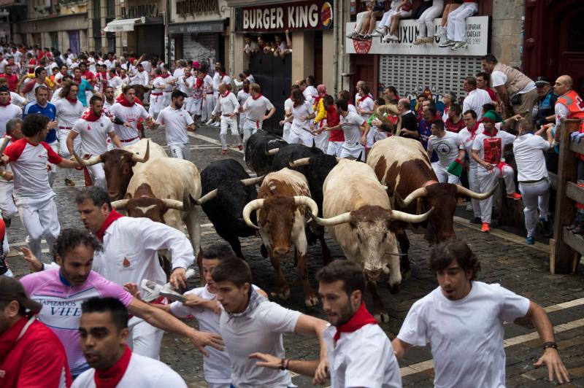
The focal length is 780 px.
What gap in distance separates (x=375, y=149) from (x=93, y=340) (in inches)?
333

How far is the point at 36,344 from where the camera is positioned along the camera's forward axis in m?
3.86

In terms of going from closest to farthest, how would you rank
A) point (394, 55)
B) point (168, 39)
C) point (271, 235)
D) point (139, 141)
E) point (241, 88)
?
point (271, 235)
point (139, 141)
point (394, 55)
point (241, 88)
point (168, 39)

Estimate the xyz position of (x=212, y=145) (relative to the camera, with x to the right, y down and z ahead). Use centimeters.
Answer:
(-228, -139, 2231)

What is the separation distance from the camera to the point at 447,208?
367 inches

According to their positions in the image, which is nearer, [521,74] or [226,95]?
[521,74]

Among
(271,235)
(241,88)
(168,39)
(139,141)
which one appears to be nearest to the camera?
(271,235)

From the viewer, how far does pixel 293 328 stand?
14.8 ft

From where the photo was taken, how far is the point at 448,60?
59.8 ft

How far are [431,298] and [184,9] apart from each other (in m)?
30.7

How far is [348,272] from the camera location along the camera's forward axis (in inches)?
157

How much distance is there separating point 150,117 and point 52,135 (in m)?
1.72

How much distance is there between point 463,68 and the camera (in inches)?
699

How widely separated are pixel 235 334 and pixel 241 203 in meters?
5.27

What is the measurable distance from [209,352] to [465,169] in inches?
361

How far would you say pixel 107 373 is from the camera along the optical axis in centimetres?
361

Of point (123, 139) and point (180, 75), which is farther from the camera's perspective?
point (180, 75)

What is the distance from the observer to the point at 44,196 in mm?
9438

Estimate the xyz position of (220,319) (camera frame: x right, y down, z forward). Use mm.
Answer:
(-454, 791, 4938)

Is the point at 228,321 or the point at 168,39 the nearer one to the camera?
the point at 228,321

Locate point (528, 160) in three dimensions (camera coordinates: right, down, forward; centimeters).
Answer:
(340, -49, 1126)

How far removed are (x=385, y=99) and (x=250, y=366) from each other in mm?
12946

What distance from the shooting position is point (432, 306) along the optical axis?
15.0 feet
